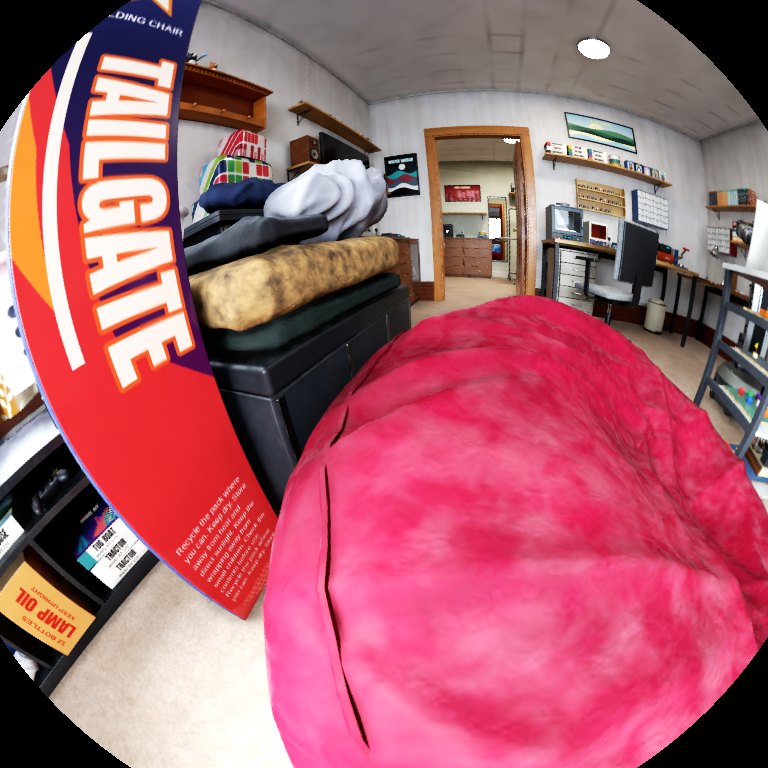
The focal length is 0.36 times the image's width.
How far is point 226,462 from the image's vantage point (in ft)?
1.446

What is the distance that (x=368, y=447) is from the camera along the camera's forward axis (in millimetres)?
213

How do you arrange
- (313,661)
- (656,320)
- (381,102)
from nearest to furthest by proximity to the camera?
(313,661) → (656,320) → (381,102)

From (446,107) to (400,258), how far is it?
6.930 feet

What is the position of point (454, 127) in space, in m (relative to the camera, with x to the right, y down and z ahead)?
(0.785, -2.857, 2.077)

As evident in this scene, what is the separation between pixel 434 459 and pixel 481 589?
104mm

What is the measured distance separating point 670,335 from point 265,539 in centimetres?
403.2

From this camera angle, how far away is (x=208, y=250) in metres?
0.390

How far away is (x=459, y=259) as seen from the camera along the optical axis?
5225 millimetres

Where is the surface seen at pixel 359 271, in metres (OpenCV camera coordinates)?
(-0.063, -0.287, 0.667)

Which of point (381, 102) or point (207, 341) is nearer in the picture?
point (207, 341)

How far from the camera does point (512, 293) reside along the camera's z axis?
3.638 m

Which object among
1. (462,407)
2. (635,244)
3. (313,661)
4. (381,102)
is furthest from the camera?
(381,102)

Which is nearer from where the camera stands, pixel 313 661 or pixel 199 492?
pixel 313 661

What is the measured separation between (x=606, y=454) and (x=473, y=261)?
580.2 centimetres

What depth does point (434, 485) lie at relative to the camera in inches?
7.07

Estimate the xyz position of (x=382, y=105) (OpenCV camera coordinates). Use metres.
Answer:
(-0.018, -3.385, 2.151)

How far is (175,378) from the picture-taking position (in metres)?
0.332

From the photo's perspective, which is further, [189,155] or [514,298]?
[189,155]

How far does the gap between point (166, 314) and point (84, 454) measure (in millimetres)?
225

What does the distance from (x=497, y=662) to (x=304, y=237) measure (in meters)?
0.686

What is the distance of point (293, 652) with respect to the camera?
0.336 ft

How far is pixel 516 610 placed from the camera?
9.6 centimetres
